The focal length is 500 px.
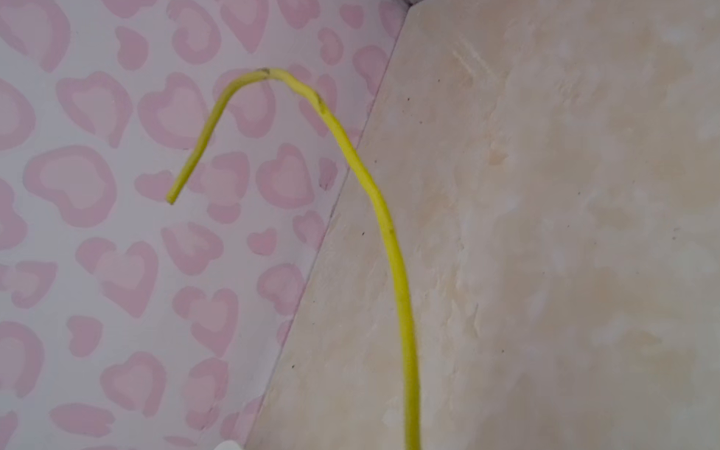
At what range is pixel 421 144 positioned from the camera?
1.738 ft

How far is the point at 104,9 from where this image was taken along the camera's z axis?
539 mm

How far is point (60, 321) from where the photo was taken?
0.50 metres

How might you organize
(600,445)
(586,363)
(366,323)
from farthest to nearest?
(366,323) → (586,363) → (600,445)

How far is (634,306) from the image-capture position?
0.884 ft

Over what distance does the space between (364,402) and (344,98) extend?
0.39 m

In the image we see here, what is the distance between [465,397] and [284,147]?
1.270 feet

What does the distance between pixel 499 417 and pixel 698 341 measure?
5.06 inches

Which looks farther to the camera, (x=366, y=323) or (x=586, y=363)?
(x=366, y=323)

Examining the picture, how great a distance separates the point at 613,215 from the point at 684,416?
128 mm

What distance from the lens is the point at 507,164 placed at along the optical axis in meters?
0.41

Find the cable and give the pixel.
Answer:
(407,313)

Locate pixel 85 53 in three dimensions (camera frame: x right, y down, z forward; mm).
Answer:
(-254, -146, 530)

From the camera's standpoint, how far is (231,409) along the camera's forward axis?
1.900 feet

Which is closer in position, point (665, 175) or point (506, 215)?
point (665, 175)

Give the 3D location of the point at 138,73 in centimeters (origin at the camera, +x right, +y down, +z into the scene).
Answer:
(-21.7, -13.6, 55.1)

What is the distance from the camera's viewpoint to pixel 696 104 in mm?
297

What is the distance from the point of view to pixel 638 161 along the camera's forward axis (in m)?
0.31
